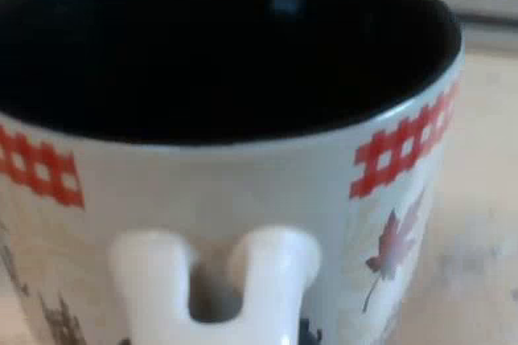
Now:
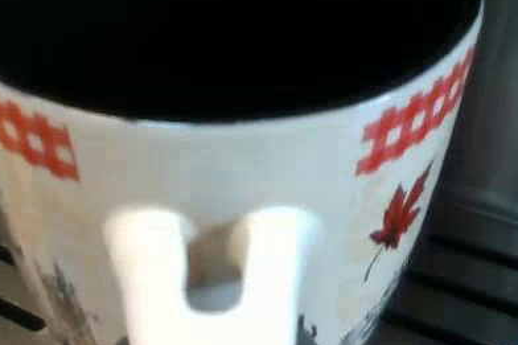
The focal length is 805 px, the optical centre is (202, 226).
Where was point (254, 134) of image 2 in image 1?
moved
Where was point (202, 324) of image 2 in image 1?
moved
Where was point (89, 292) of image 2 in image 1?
moved
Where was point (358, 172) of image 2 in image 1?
moved
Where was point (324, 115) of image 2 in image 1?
moved
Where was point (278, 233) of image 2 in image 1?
moved
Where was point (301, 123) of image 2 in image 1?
moved
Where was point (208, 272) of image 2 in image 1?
moved
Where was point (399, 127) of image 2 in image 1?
moved
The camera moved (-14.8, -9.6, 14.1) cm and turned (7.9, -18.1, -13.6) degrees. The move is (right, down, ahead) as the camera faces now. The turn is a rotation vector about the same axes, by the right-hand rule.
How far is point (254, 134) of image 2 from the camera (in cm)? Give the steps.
Same point in image 1: it moved, so can't triangulate
Estimated depth: about 10.1 cm
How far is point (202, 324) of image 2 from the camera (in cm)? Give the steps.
Same point in image 1: it moved, so can't triangulate
Estimated depth: about 9.4 cm
